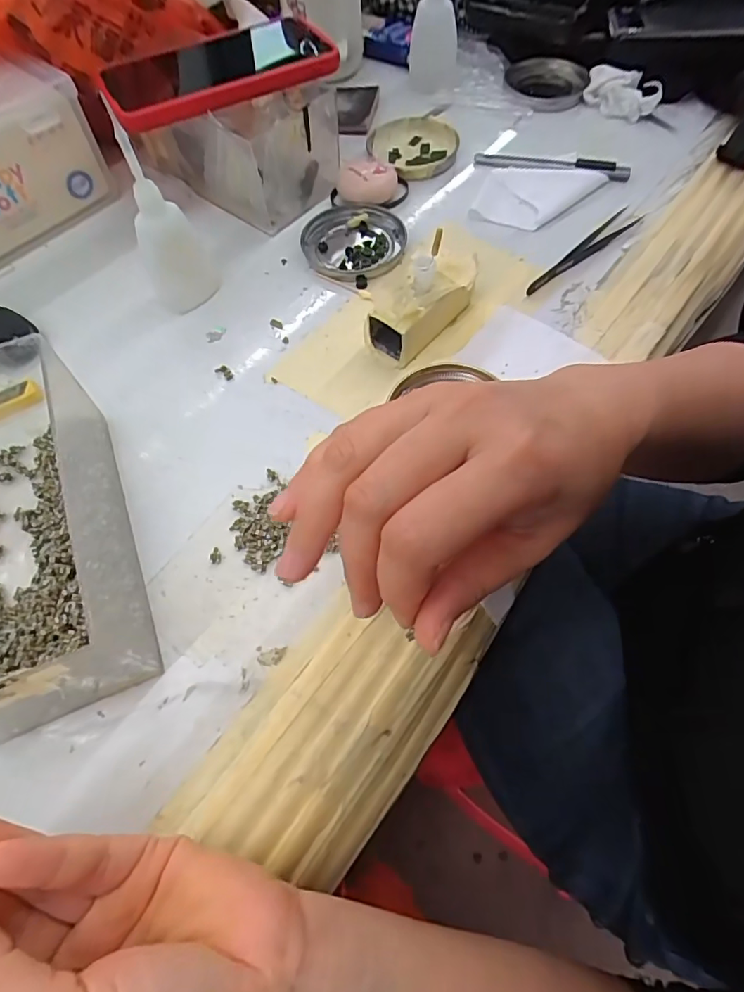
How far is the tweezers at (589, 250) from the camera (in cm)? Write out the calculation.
Edge pixels: (530, 296), (636, 217)
Physical size across the view ≈ 9.9 cm
Size in the image = √((636 − 530)² + (296 − 217)²) = 132 px
Focal length ≈ 510 px
Distance from the camera = focal length × physical size ÷ size in the image = 510 × 9.9 ÷ 132 = 38.2 cm
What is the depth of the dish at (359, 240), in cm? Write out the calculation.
Edge pixels: (300, 244), (407, 244)
Physical size across the view ≈ 8.3 cm
Size in the image = 407 − 300 = 107 px
Distance from the camera = focal length × physical size ÷ size in the image = 510 × 8.3 ÷ 107 = 39.6 cm
